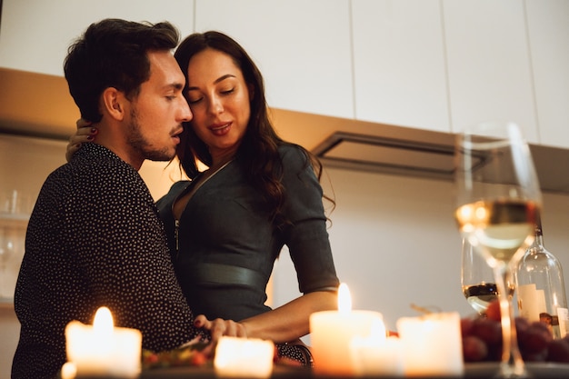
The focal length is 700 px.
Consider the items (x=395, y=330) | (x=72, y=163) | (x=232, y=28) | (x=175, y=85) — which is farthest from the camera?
(x=395, y=330)

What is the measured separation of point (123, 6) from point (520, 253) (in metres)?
1.77

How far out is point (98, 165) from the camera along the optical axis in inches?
42.2

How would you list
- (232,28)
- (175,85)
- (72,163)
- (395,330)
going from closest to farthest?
(72,163) → (175,85) → (232,28) → (395,330)

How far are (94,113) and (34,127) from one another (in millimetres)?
1096

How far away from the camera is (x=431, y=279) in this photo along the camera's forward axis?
2.86 m

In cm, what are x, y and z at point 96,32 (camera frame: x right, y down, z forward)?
(-36, -30, 135)

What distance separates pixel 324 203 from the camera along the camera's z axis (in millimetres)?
2752

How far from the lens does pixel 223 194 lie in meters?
1.38

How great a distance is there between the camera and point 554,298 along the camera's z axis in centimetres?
151

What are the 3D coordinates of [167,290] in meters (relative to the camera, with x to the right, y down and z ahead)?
(-0.16, 0.14, 0.96)

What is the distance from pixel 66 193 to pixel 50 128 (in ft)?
4.63

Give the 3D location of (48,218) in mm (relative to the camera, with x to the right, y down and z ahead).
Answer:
(-356, 44, 1058)

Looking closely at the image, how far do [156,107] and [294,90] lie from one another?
95 cm

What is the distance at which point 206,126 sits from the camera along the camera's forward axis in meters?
1.51

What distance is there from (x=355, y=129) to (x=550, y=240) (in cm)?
123

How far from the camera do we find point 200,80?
5.05 feet

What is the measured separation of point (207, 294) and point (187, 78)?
0.53 meters

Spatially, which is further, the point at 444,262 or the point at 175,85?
the point at 444,262

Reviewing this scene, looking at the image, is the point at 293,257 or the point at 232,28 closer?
the point at 293,257

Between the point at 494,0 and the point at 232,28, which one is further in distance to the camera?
the point at 494,0

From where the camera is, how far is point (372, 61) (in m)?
2.43

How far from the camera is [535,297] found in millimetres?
1321
